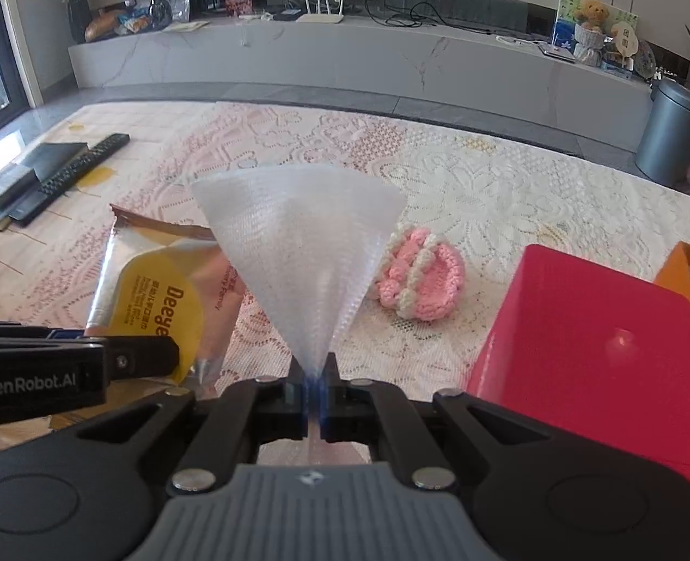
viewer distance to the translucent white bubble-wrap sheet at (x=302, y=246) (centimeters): 12.8
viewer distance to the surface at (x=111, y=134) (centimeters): 54.7
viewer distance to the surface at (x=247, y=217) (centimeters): 12.8
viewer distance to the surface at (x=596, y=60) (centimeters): 131.0
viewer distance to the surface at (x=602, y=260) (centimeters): 37.1
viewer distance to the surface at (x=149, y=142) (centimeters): 53.3
